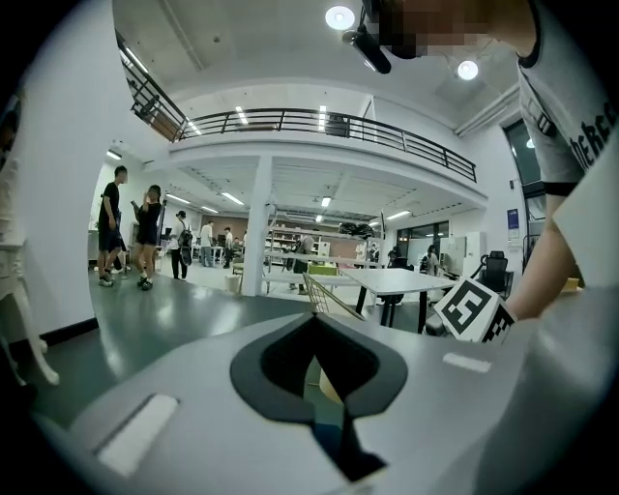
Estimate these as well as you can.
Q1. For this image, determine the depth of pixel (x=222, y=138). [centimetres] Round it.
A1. Around 198cm.

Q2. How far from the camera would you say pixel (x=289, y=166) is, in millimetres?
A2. It's about 2859mm away.

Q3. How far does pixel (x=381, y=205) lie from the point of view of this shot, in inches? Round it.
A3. About 175in.

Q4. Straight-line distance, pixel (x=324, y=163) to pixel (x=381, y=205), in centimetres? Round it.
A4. Close to 304cm.

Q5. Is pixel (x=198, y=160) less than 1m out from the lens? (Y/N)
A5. N

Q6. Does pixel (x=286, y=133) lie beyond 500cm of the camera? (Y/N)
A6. N

